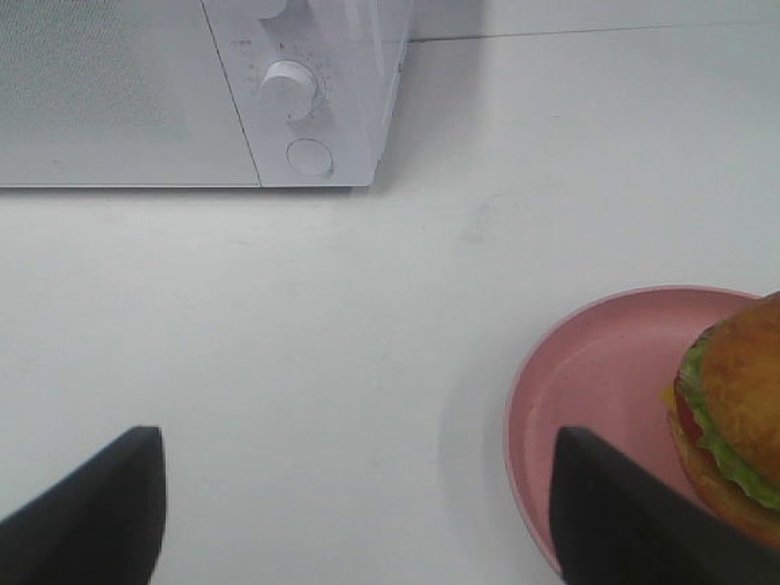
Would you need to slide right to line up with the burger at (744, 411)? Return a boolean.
true
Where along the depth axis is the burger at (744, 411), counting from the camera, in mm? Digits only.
295
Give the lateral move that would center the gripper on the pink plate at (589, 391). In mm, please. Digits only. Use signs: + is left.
-139
